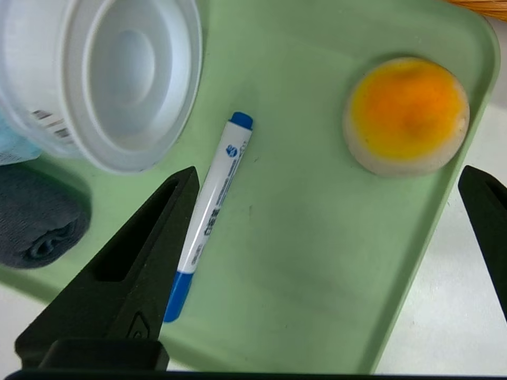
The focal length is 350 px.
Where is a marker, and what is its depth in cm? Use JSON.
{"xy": [210, 206], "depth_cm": 21.7}
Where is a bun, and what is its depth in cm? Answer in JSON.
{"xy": [406, 116], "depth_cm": 18.5}
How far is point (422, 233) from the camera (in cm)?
21.8
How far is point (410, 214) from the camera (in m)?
0.219
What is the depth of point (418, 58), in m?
0.214
